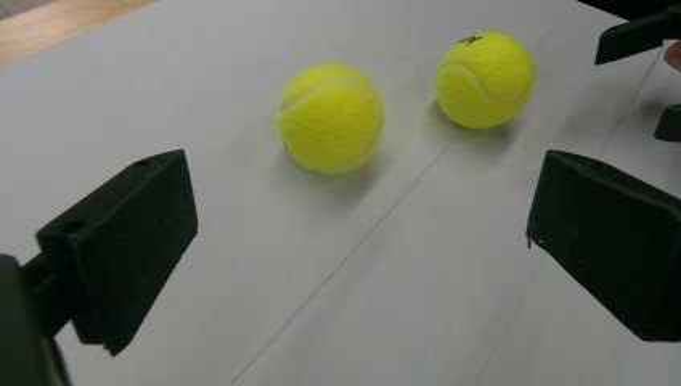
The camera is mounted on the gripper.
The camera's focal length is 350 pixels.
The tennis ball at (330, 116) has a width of 6.1 cm.
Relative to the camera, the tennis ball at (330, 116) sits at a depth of 18.9 cm.
